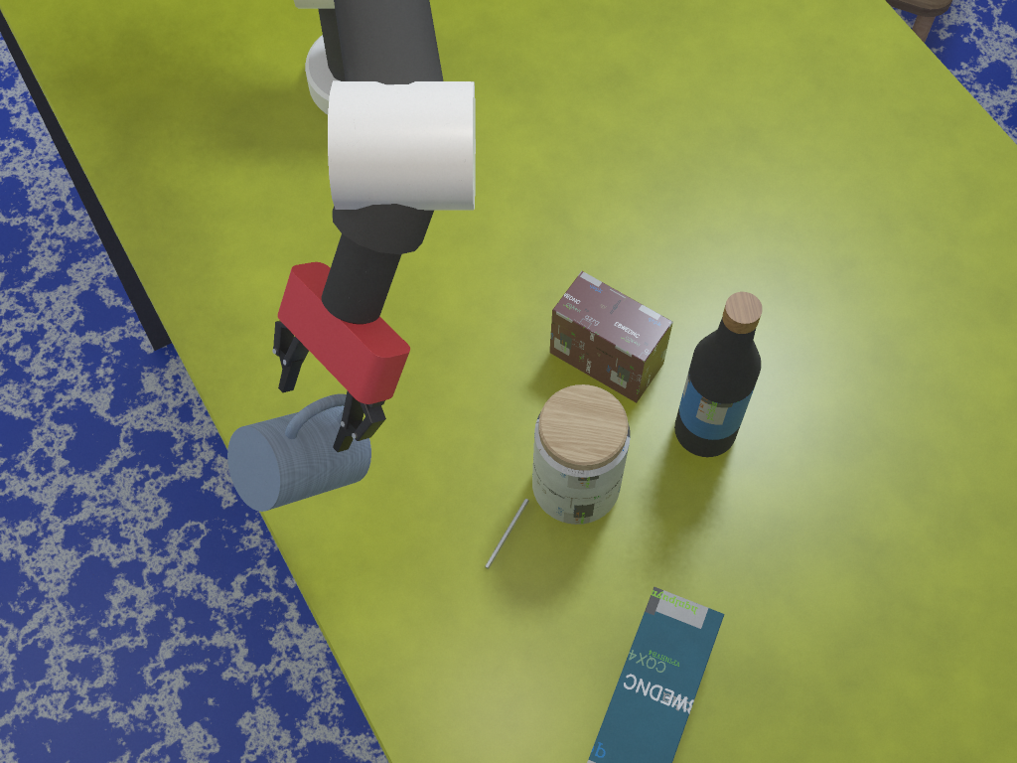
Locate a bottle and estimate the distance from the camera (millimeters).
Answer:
(721, 381), 1152 millimeters

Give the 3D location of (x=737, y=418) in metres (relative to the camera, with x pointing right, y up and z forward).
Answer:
(0.207, -0.034, 1.218)

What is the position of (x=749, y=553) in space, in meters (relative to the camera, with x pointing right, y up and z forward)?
(0.222, -0.159, 1.237)

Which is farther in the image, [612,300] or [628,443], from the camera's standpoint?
[612,300]

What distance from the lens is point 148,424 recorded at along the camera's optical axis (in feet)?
7.651

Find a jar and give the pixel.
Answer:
(580,454)

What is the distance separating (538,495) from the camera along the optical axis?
1236mm

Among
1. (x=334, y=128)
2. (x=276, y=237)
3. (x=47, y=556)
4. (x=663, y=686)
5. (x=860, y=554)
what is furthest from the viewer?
(x=47, y=556)

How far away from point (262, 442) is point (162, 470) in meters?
1.283

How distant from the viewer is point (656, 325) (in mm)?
1249

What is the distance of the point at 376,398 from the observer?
1.033m

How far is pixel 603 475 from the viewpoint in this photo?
1.151 m

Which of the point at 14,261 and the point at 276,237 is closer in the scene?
the point at 276,237

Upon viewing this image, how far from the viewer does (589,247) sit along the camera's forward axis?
4.558 feet

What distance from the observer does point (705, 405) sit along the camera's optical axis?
119.2cm

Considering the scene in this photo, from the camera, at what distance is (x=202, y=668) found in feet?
7.012

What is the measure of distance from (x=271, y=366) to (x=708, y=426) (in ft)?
1.415

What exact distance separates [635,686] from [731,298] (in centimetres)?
32.9

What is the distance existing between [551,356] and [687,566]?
25.0 cm
